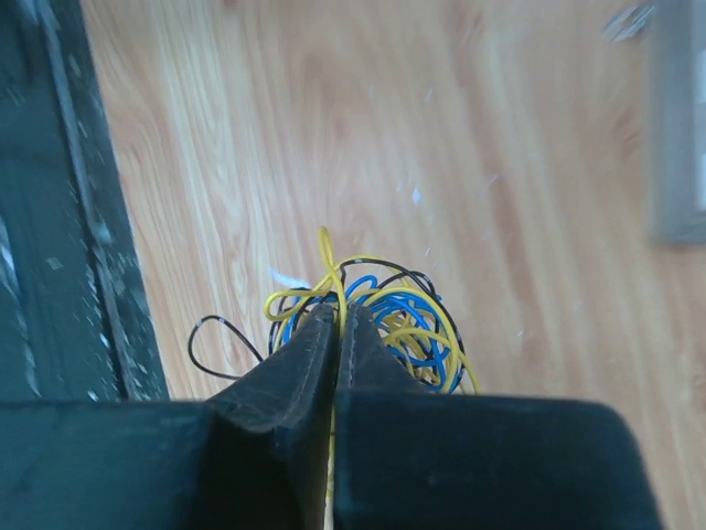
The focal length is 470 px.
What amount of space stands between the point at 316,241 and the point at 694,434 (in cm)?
27.9

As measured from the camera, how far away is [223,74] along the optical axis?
343 millimetres

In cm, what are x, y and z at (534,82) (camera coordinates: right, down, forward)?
(12.1, -12.2, 31.4)

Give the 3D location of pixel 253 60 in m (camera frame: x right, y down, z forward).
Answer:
(-0.072, -0.148, 0.340)

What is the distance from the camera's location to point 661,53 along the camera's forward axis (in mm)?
280

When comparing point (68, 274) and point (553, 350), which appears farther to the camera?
point (68, 274)

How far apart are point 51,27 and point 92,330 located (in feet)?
0.79

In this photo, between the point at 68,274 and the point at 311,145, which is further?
the point at 68,274

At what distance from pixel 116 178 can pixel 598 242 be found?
0.35 meters

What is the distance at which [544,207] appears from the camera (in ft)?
1.03

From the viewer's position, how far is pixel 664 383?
0.999 feet

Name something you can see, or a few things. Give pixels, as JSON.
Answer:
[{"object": "cables", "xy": [409, 325]}]

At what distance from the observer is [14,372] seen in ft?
1.19

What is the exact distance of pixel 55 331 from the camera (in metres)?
0.36

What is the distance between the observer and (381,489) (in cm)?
3.0

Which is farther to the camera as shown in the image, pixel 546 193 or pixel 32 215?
pixel 32 215

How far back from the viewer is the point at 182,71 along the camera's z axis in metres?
0.35

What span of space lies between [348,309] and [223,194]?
9.30 inches
